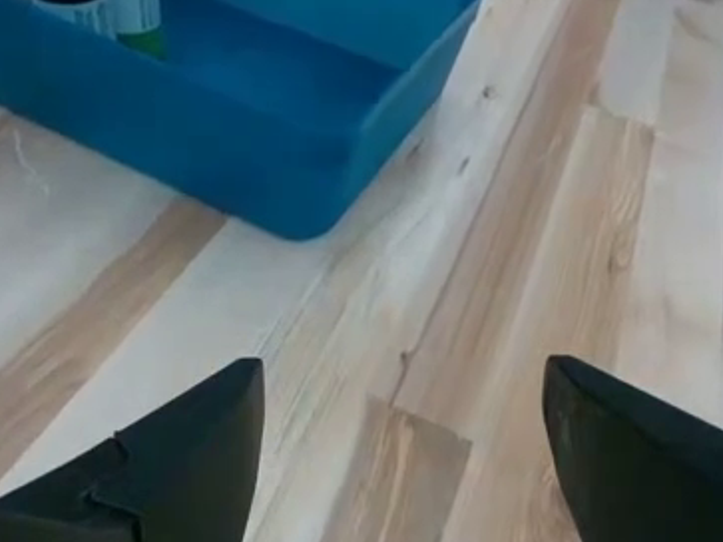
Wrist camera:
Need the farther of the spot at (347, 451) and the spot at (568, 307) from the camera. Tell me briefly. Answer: the spot at (568, 307)
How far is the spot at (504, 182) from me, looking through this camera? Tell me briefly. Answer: Depth: 0.34 metres.
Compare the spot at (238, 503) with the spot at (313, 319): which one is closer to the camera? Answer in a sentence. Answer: The spot at (238, 503) sits closer.
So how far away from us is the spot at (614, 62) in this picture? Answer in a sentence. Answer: The spot at (614, 62) sits about 0.45 metres away.
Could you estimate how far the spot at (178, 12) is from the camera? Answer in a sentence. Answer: It's 0.40 metres away.
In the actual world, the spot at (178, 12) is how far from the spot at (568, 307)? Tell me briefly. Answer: Estimated: 0.30 metres.
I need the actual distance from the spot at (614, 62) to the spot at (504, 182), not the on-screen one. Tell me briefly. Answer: 0.18 metres or so.
